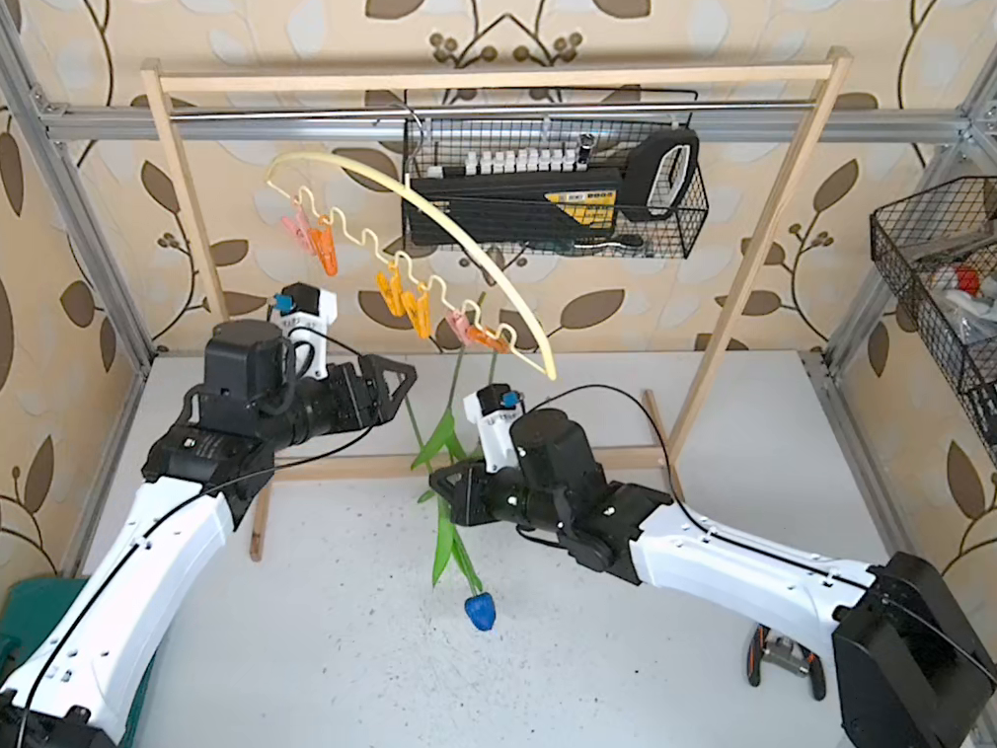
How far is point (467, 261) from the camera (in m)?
1.13
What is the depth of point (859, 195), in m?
1.03
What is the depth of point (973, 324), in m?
0.74
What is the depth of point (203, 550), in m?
0.53
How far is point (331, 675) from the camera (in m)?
0.89
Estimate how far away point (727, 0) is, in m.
0.83
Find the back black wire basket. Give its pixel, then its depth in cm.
(548, 173), 85.3 cm
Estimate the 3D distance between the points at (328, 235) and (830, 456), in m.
0.81
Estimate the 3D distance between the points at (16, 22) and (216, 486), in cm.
70.8
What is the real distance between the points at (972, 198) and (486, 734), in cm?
91.8
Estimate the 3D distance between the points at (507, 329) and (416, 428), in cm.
17.7
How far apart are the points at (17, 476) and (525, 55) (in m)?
0.83
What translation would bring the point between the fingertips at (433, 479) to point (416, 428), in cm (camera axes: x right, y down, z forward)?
-2.1, -5.8, 1.5
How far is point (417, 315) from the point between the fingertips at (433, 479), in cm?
18.9
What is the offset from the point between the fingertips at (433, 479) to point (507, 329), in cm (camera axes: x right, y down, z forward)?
7.8, -16.2, -8.9
